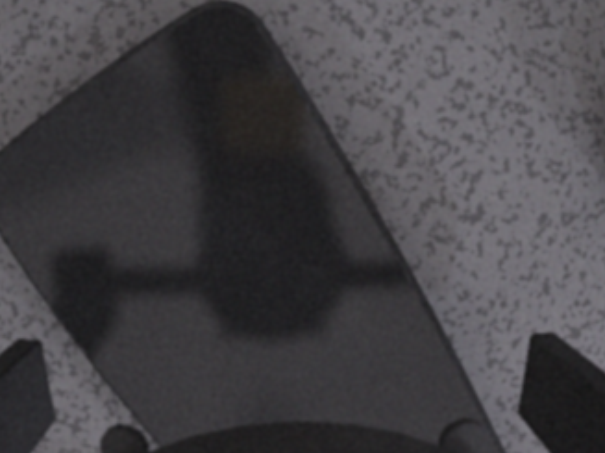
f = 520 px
The phone at <224, 248> appears at a camera distance of 108 millimetres.
By my estimate, pixel <596, 211> is 122 millimetres from the camera.
The camera is separated from pixel <592, 115> by 117 millimetres.
The phone at <224, 248> and pixel <345, 378> sit about 41 millimetres from each other.
Relative to the camera, pixel <335, 222> sits at a depth of 109 millimetres.
